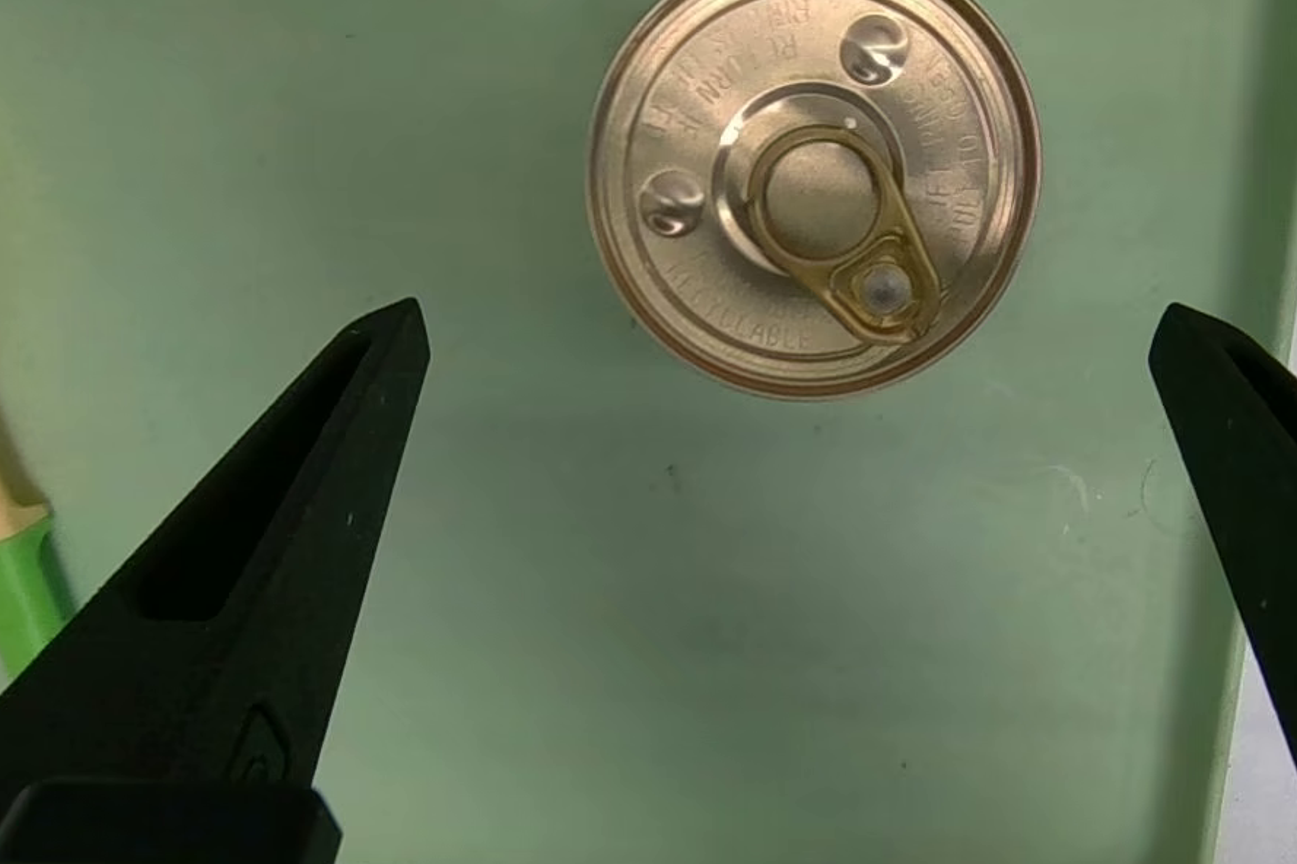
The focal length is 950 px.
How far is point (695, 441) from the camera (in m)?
0.20
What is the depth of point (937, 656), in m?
0.20
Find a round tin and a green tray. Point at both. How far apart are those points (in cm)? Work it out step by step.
Round tin: pixel (816, 127), depth ≈ 14.4 cm
Green tray: pixel (784, 638), depth ≈ 20.3 cm
Gap across the image ≈ 9.3 cm
Depth gap = 20.3 - 14.4 = 5.9 cm
Total distance = √(gap across the image² + depth gap²) = √(9.3² + 5.9²) = 11.0 cm
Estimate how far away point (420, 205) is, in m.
0.19
